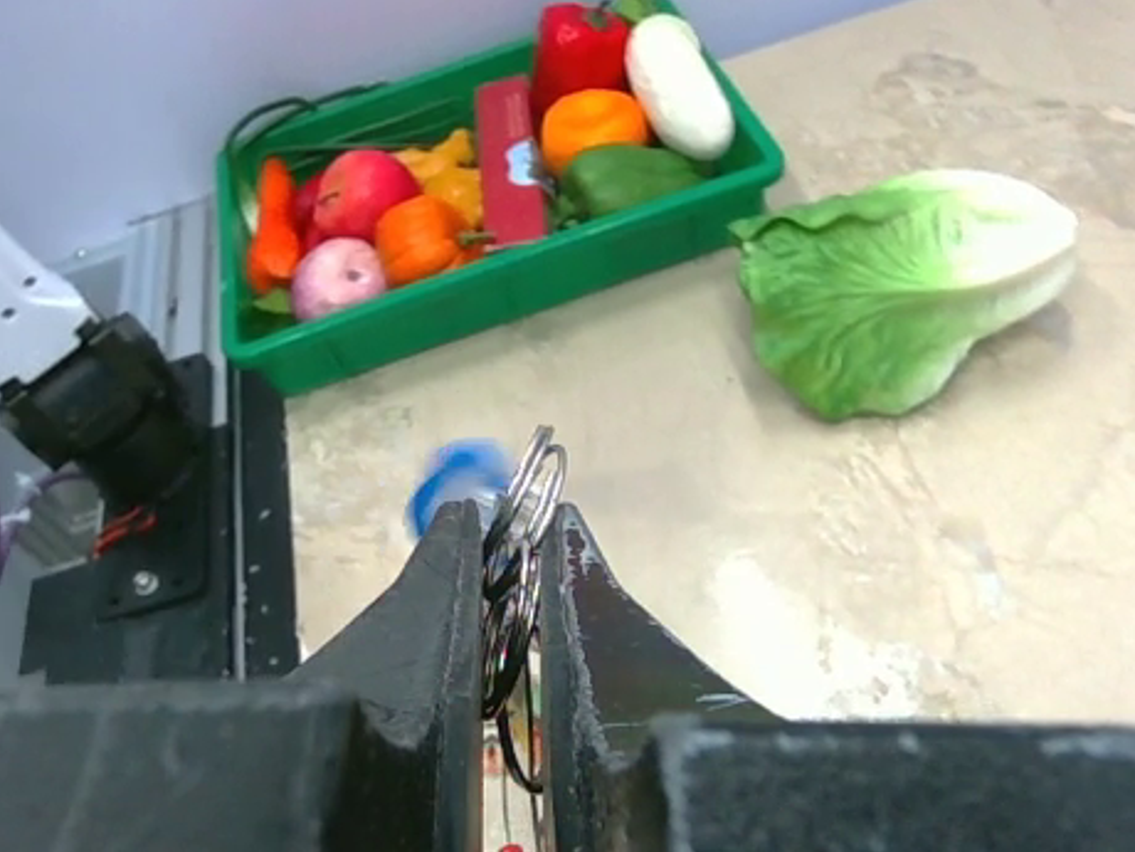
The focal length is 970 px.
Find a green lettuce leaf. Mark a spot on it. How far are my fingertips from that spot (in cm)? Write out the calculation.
Where the fingertips would meet: pixel (513, 519), depth ≈ 14.9 cm
Green lettuce leaf: pixel (874, 287), depth ≈ 49.9 cm
Ahead = object depth − fingertip depth = 49.9 − 14.9 = 35.0 cm
Right of the fingertips ≈ 18.3 cm
Down from the fingertips ≈ -7.7 cm
Straight-line distance = √(ahead² + right² + down²) = √(35.0² + 18.3² + (-7.7)²) = 40.2 cm
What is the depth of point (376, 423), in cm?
62.1
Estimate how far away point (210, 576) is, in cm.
57.0
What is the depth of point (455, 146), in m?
0.742
